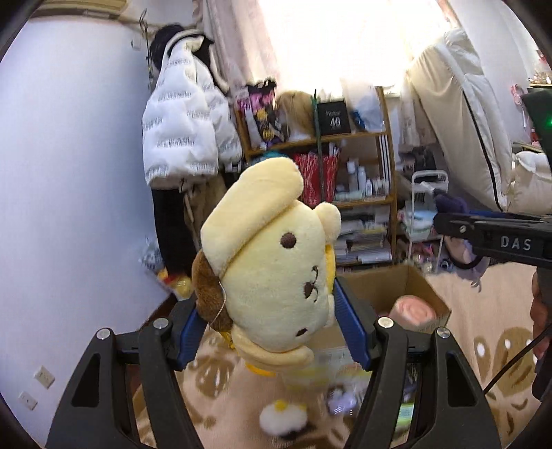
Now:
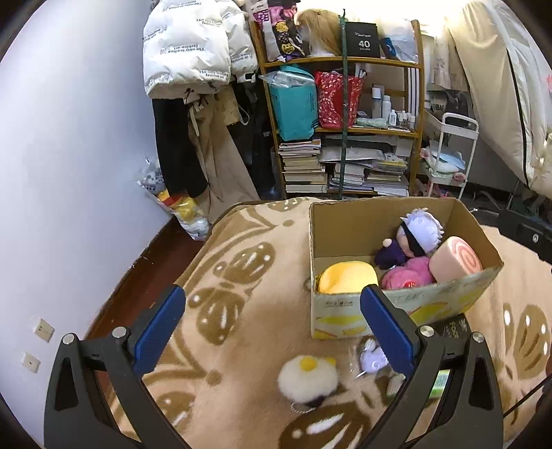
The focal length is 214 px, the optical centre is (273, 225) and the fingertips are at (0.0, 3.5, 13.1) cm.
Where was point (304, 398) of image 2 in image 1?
[278, 430]
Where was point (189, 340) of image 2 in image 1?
[189, 395]
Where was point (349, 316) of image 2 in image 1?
[315, 369]
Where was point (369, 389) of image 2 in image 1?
[338, 426]
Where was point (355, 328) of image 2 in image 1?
[321, 379]
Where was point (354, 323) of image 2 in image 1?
[319, 374]
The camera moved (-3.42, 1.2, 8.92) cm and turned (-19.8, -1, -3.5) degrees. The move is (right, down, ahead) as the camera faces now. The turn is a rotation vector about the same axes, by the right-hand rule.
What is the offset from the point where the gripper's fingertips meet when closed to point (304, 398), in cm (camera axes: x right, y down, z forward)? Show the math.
In image 1: (278, 430)
Lens distortion: too large to triangulate
Depth ~ 15.6 cm
Right of the camera ~ 3.1 cm
Down from the camera ~ 17.0 cm
From the fingertips = (right, down, depth) - fingertips = (3.1, 17.0, 15.6) - (0.0, 3.5, 13.1) = (3.1, 13.5, 2.5) cm
Between the fingers? no
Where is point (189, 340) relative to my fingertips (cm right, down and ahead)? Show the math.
In image 1: (189, 395)
Lens distortion: too large to triangulate
Depth ~ 27.1 cm
Right of the camera ~ -12.7 cm
Down from the camera ~ 17.4 cm
From the fingertips = (right, down, depth) - fingertips = (-12.7, 17.4, 27.1) - (0.0, 3.5, 13.1) = (-12.7, 13.9, 14.0) cm
Between the fingers? no
